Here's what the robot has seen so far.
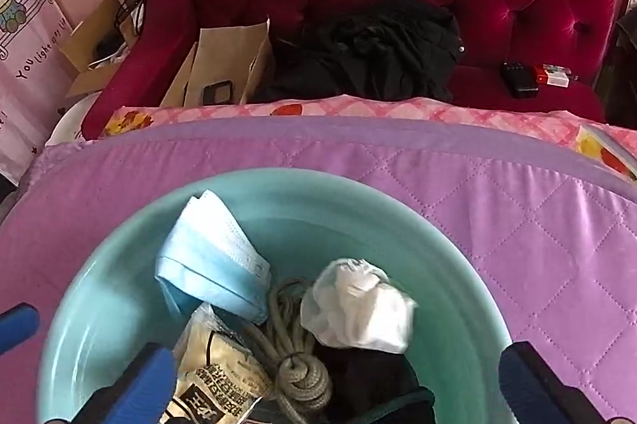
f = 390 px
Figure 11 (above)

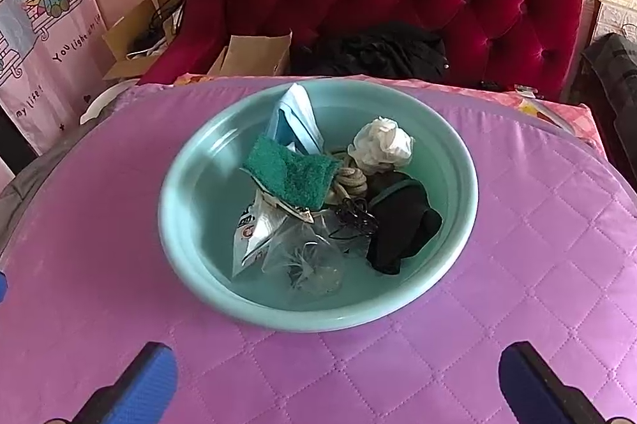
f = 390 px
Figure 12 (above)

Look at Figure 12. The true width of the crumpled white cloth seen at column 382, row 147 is 0.056 m.
